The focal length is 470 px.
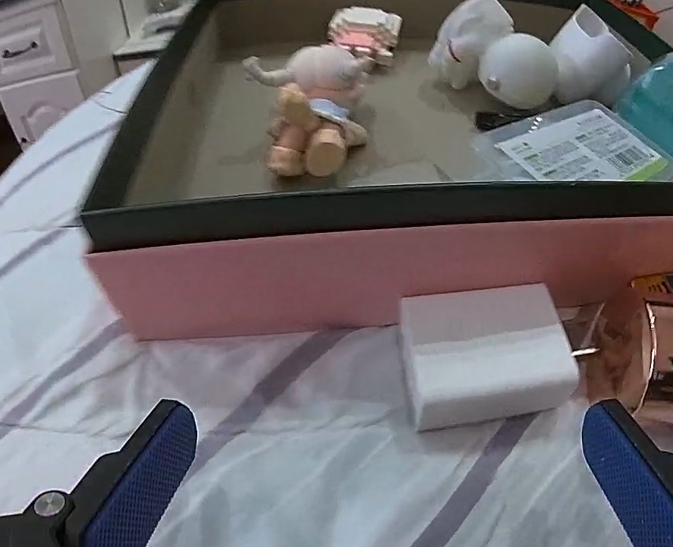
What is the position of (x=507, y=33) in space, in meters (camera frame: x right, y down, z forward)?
(0.089, -0.131, 0.217)

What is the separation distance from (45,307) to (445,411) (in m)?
0.156

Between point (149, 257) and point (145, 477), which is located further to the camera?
point (149, 257)

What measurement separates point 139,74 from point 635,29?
1.108 feet

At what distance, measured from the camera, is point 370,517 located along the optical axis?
0.117 metres

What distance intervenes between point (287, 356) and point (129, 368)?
0.056m

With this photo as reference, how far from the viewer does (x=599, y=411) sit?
0.307 feet

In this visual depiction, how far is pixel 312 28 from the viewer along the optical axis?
28.6 centimetres

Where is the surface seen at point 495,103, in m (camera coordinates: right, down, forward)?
(0.089, -0.097, 0.243)

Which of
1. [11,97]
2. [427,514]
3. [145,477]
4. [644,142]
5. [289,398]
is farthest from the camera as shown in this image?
[11,97]

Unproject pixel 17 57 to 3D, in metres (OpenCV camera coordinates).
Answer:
(-0.765, -0.494, 0.819)

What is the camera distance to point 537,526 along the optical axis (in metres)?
0.111

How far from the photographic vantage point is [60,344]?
0.153 m

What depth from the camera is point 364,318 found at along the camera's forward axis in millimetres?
153

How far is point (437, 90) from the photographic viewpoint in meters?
0.252

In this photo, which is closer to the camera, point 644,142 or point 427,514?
point 427,514

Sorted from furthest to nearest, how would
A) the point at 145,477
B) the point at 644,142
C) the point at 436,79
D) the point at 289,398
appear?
the point at 436,79, the point at 644,142, the point at 289,398, the point at 145,477

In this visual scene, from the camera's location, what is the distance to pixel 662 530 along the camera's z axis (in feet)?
0.195

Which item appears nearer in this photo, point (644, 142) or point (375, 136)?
point (644, 142)

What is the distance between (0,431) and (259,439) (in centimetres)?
9.9

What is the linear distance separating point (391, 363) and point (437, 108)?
0.505 ft

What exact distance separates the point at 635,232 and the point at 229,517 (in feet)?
0.501

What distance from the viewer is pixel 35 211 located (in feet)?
0.658
